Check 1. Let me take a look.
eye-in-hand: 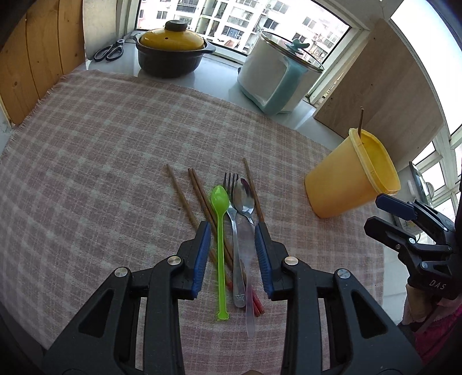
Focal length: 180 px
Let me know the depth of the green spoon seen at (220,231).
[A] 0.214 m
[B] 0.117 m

A

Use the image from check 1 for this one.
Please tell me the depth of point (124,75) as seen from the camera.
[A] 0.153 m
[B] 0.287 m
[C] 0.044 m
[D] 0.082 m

B

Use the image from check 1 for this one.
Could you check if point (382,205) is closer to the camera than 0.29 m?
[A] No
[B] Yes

B

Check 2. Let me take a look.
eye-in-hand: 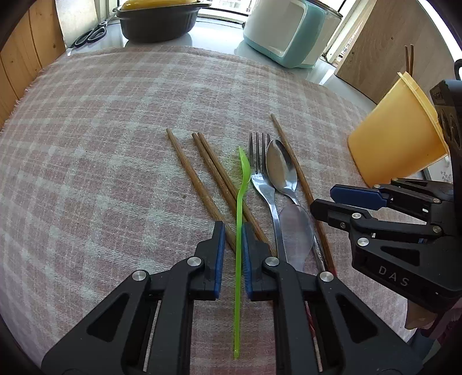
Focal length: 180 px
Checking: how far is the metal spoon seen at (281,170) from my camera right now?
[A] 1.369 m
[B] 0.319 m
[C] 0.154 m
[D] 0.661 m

C

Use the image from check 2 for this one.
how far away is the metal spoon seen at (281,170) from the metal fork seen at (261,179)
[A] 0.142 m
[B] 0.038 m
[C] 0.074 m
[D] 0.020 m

D

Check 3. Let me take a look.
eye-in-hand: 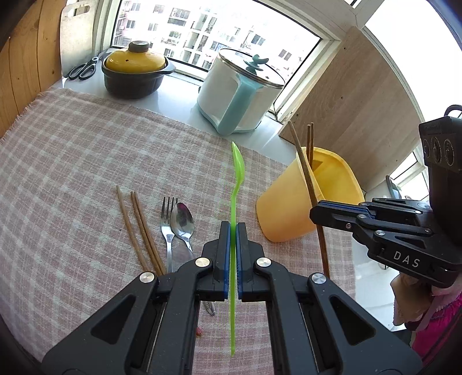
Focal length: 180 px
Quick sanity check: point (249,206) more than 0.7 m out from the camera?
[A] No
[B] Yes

A

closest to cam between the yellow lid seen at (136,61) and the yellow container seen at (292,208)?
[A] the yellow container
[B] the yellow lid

A

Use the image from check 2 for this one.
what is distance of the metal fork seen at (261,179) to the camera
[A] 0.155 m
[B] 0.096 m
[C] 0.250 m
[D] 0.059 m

A

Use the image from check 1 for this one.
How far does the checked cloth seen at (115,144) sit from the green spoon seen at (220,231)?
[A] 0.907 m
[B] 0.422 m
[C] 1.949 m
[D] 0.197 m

D

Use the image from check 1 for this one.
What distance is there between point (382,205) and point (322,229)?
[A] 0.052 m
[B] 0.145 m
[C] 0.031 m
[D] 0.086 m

B

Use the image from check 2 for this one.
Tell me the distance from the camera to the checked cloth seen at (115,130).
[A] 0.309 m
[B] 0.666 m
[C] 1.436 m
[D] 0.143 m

D

